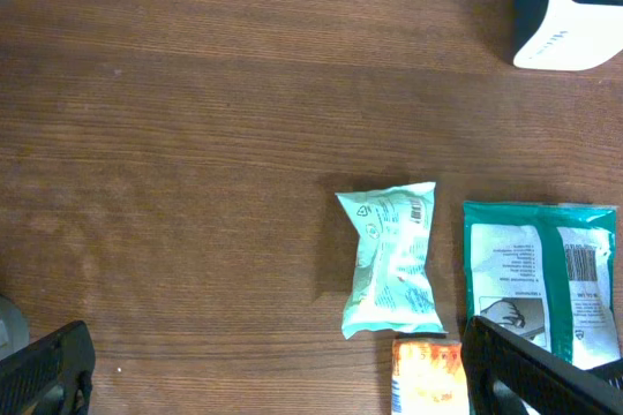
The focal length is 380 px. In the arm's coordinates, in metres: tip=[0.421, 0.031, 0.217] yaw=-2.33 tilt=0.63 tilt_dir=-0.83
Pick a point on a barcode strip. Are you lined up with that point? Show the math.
Barcode strip: at (578, 264)
Where the gripper would land if lowered vertically: (265, 293)
Offset right in the picture ≈ 0.270 m
Offset up in the picture ≈ 0.025 m
Picture right, in the arm's axes = (cos(yaw), sin(yaw)) = (cos(-2.33), sin(-2.33)) = (-0.688, -0.725)
Picture up, in the arm's axes = (-sin(yaw), cos(yaw)) = (0.725, -0.688)
Move = offset right × picture right + offset up × picture up = 0.270 × (-0.688, -0.725) + 0.025 × (0.725, -0.688) = (-0.168, -0.213) m
New position = tip + move = (0.421, 0.031) + (-0.168, -0.213) = (0.253, -0.182) m
Length of the move = √((-0.168)² + (-0.213)²) = 0.271 m
Lined up (within 0.02 m)? 0.271 ≥ 0.02, so no
